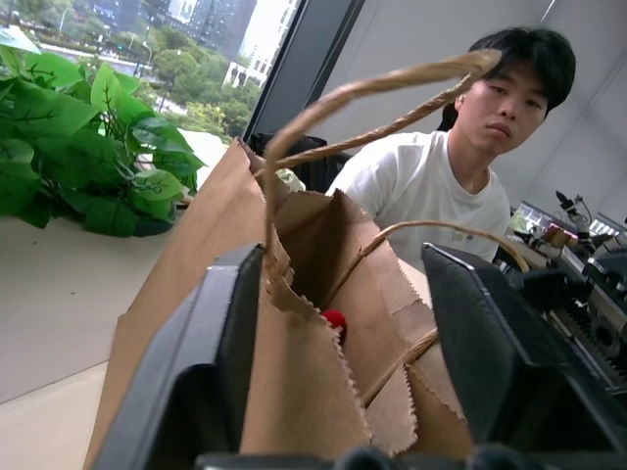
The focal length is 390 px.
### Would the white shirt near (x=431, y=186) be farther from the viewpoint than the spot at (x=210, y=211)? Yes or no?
Yes.

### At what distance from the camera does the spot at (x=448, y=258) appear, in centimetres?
9.2 centimeters.

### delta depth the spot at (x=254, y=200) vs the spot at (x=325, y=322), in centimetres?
5.0 centimeters.

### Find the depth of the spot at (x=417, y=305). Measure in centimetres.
12.8 centimeters.

